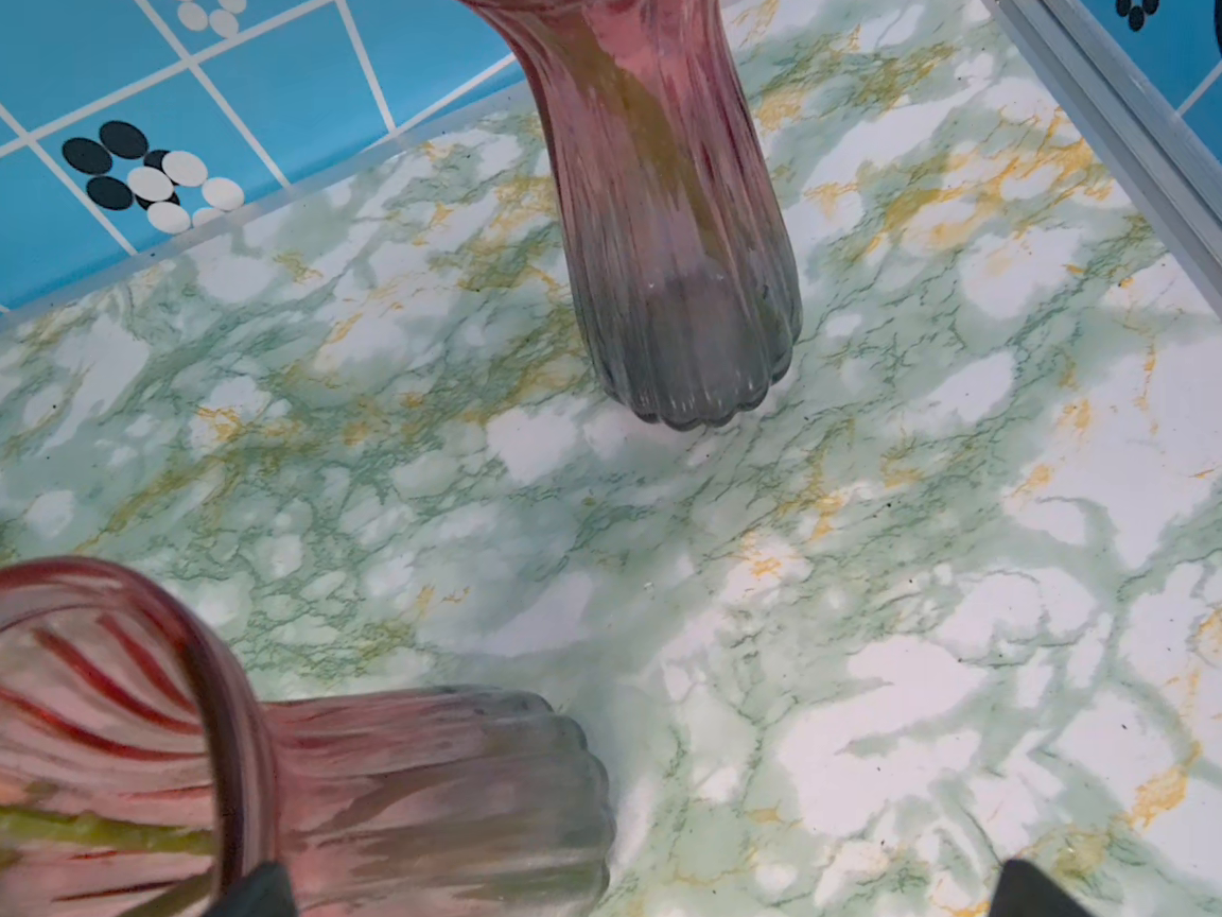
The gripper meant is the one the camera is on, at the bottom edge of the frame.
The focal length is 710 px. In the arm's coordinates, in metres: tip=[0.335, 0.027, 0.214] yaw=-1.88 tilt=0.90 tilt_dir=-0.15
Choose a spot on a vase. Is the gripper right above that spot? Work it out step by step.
Vase: at (600, 3)
Where the gripper would land: (725, 861)
Error right in the picture ≈ -0.009 m
Error up in the picture ≈ 0.179 m
Picture right, in the arm's axes = (cos(yaw), sin(yaw)) = (cos(-1.88), sin(-1.88)) = (-0.304, -0.953)
Picture up, in the arm's axes = (-sin(yaw), cos(yaw)) = (0.953, -0.304)
Move = error right * picture right + error up * picture up = -0.009 * (-0.304, -0.953) + 0.179 * (0.953, -0.304) = (0.173, -0.046) m
New position = tip + move = (0.335, 0.027) + (0.173, -0.046) = (0.508, -0.019) m
Length of the move = sqrt(0.173^2 + (-0.046)^2) = 0.179 m
Lined up (within 0.02 m)? 0.179 >= 0.02, so no
